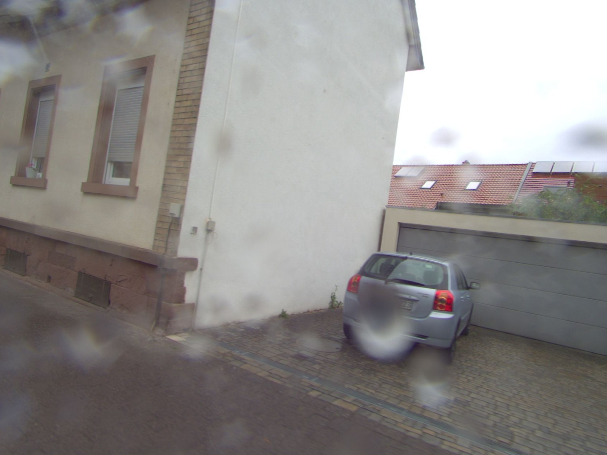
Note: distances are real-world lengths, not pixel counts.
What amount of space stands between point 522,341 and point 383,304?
184 inches

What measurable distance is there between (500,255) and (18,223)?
10.2m

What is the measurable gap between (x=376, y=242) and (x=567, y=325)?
4677mm

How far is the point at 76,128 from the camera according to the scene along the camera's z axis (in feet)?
22.0

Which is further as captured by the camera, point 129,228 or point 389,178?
point 389,178

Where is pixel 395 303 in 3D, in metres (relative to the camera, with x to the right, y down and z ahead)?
(1.27, 1.00, 5.09)

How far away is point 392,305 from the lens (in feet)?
16.9

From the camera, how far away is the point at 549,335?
7.91 metres

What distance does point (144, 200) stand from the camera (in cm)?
544

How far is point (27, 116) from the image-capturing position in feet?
25.7

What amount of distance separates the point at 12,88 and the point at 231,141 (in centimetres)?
628

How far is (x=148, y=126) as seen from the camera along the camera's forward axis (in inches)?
219

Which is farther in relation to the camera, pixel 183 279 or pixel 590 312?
pixel 590 312

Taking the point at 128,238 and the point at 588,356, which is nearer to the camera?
the point at 128,238

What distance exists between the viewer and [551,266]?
804 centimetres

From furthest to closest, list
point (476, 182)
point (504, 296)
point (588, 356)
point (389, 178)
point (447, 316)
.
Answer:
point (476, 182) > point (389, 178) > point (504, 296) > point (588, 356) > point (447, 316)

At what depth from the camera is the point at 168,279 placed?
16.0ft

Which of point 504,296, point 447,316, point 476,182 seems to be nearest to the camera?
point 447,316

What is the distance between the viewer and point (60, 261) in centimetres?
645

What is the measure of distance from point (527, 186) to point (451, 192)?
5.40 m

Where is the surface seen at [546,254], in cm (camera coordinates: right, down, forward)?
(542, 57, 812)

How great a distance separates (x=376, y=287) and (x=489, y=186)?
1093 inches

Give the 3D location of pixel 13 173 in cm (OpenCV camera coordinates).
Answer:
(-596, -107, 796)
